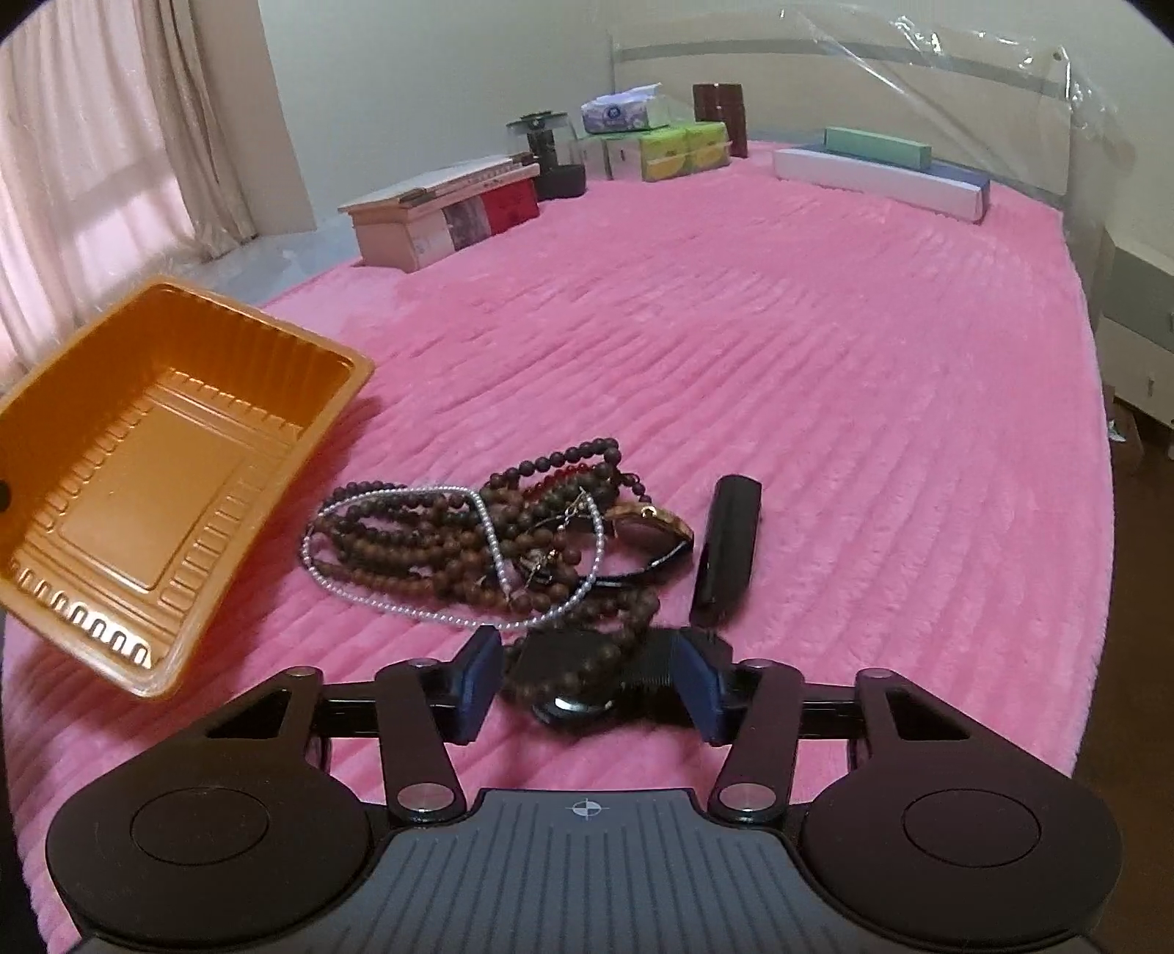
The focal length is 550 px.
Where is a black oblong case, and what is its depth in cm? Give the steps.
Location: (726, 543)
Opposite edges: (702, 548), (753, 557)
Size in the image = √((753 − 702)² + (557 − 548)²) = 52 px
Real size ≈ 2.1 cm
Depth = focal length × real size / size in the image = 550 × 2.1 / 52 = 22.2 cm
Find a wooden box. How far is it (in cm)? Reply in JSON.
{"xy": [434, 205], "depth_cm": 59.1}
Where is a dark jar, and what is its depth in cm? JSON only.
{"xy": [547, 147], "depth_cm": 75.0}
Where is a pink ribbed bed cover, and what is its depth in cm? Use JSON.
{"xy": [807, 366], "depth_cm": 33.0}
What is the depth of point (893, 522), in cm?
22.9
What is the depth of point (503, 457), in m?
0.300
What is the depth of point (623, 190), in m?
0.764
